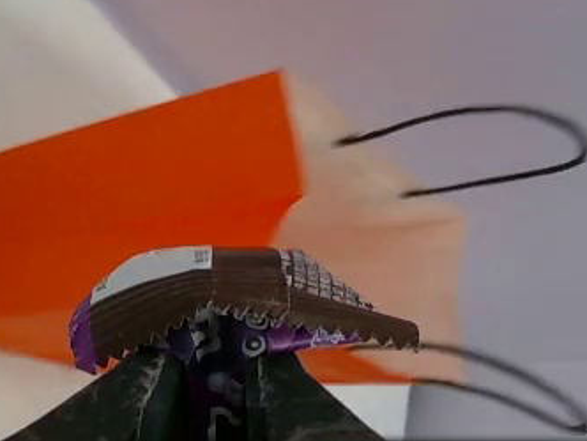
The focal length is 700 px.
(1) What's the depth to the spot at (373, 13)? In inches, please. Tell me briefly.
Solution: The camera is 21.4 inches from the spot at (373, 13).
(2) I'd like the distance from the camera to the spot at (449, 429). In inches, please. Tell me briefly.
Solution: Its depth is about 38.2 inches.
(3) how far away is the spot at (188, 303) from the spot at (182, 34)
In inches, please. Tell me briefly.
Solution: Close to 20.4 inches.
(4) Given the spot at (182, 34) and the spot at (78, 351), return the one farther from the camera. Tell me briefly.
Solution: The spot at (182, 34), by depth.
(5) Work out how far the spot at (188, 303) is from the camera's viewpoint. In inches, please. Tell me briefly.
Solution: It's about 4.6 inches away.
